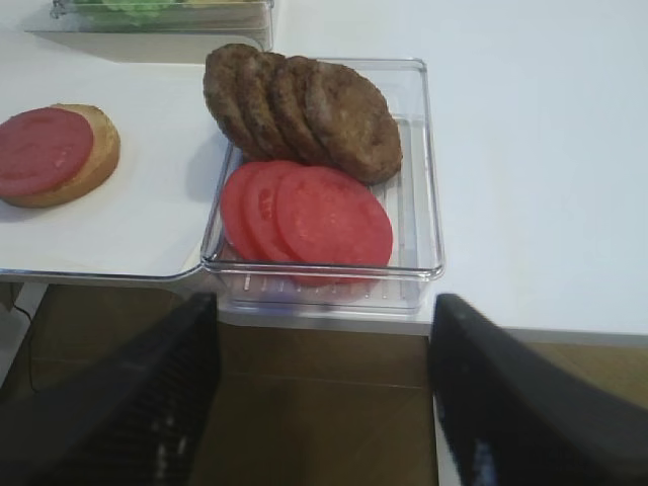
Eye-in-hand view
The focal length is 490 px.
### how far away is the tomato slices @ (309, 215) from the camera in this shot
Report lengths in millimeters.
approx. 298 millimeters

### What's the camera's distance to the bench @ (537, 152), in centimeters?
approx. 37.9 centimeters

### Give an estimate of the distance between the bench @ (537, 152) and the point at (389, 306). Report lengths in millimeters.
approx. 179 millimeters

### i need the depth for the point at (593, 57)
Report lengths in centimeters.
approx. 45.2 centimeters

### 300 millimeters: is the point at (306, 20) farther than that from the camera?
yes

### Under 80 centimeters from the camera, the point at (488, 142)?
yes

